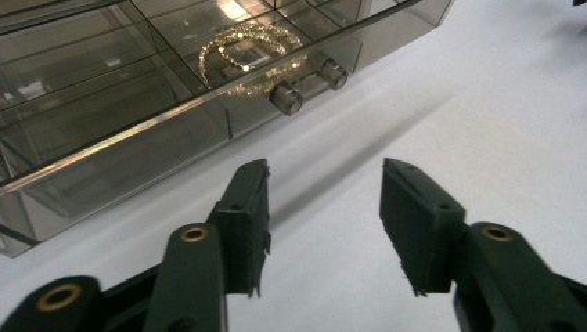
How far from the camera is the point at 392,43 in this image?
15.5 centimetres

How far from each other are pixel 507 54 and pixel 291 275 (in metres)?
0.29

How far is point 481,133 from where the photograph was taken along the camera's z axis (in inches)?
9.02

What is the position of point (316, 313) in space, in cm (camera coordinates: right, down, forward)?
(1.1, 7.5, 15.3)

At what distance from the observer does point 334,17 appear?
209 mm

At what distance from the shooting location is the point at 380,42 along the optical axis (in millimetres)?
146

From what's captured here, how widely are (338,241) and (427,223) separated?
10.8 centimetres

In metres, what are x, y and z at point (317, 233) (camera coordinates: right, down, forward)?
(0.014, 0.039, 0.177)

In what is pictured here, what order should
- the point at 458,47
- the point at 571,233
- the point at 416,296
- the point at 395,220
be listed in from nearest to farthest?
the point at 395,220 → the point at 416,296 → the point at 571,233 → the point at 458,47

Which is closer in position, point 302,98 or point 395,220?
point 395,220

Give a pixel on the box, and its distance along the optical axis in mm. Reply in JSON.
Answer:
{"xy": [140, 147], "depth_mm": 92}

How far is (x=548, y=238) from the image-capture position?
184mm

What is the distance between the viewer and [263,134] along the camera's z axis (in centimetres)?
21.5

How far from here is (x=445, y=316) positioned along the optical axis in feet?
0.51

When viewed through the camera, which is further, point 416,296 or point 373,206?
point 373,206

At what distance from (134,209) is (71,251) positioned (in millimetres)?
37

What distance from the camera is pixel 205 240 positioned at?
68 mm

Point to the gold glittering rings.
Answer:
[245,58]

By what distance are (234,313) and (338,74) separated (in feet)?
0.41
